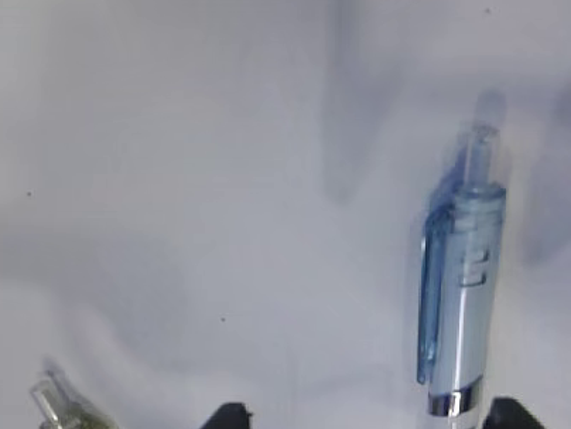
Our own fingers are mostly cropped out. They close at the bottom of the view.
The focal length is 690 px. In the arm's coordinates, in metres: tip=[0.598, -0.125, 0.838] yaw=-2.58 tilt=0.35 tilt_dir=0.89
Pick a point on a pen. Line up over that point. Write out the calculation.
Pen: at (464, 227)
Where the gripper would land: (412, 309)
Gap right in the image ~ 0.011 m
Gap up in the image ~ 0.023 m
Image right, in the arm's axes = (cos(yaw), sin(yaw)) = (cos(-2.58), sin(-2.58)) = (-0.846, -0.533)
Image up, in the arm's axes = (-sin(yaw), cos(yaw)) = (0.533, -0.846)
Move = gap right * image right + gap up * image up = 0.011 * (-0.846, -0.533) + 0.023 * (0.533, -0.846) = (0.003, -0.025) m
New position = tip + move = (0.598, -0.125) + (0.003, -0.025) = (0.601, -0.150) m
Length of the move = sqrt(0.003**2 + (-0.025)**2) = 0.025 m
Lined up before moving (within 0.02 m)? 0.025 >= 0.02, so no
